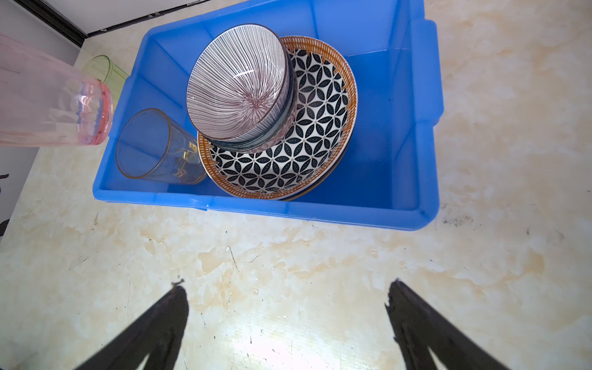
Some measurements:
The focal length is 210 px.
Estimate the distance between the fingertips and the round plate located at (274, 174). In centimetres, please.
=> about 16.8 cm
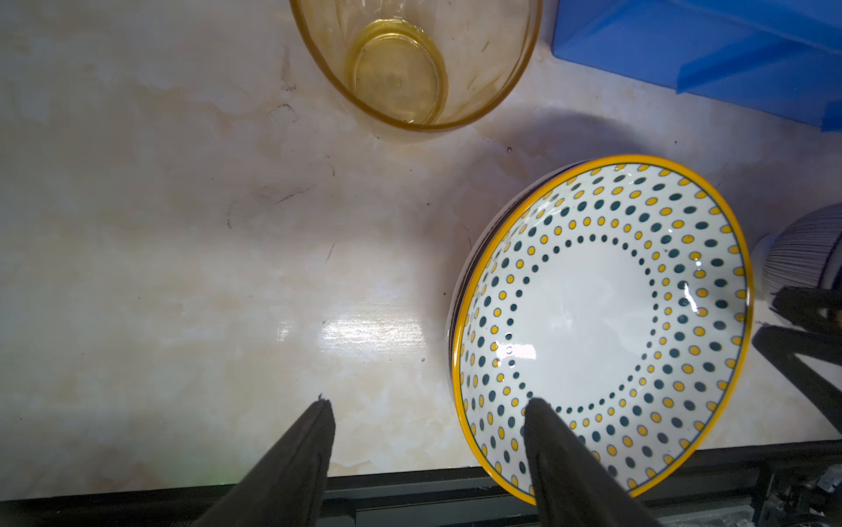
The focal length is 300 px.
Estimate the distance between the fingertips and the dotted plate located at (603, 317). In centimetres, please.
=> about 20.1 cm
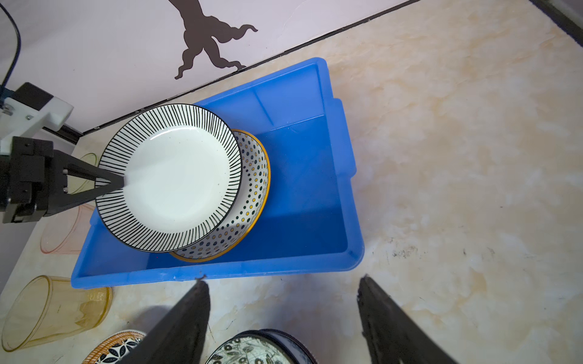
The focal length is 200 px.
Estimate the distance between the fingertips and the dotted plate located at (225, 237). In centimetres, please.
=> about 20.9 cm
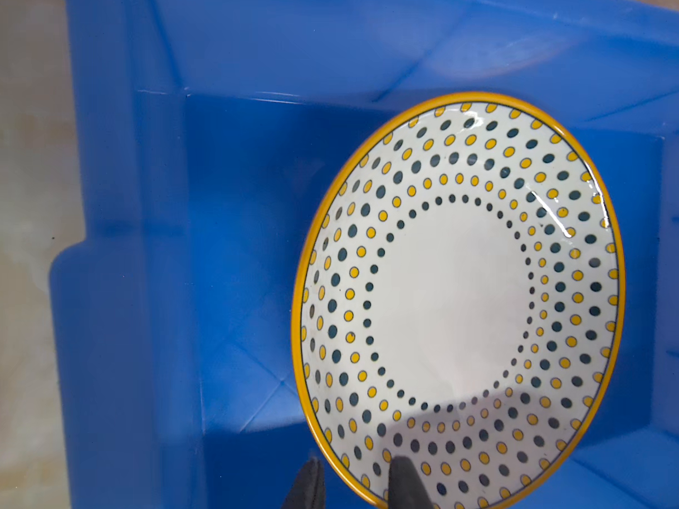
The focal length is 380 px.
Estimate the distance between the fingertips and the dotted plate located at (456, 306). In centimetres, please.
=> about 14.2 cm
